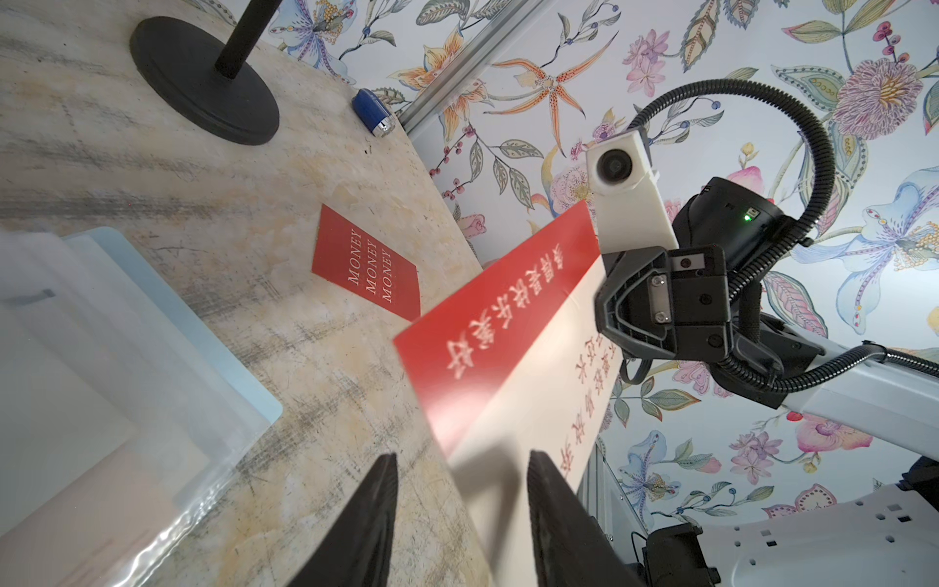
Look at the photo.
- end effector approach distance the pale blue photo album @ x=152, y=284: 0.114 meters
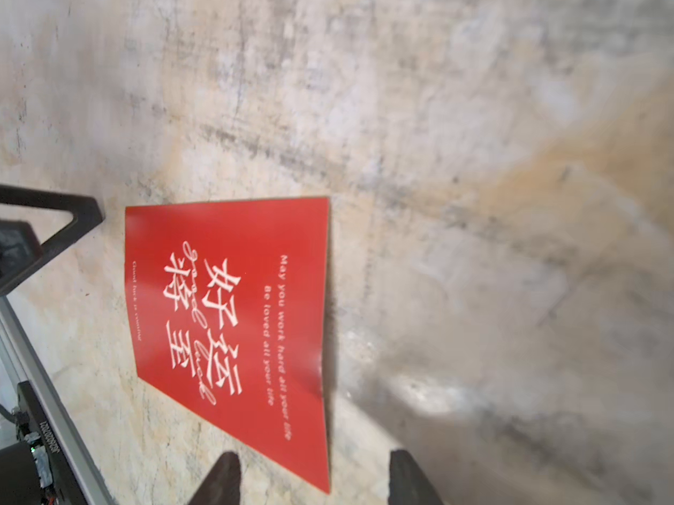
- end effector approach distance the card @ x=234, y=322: 0.053 meters
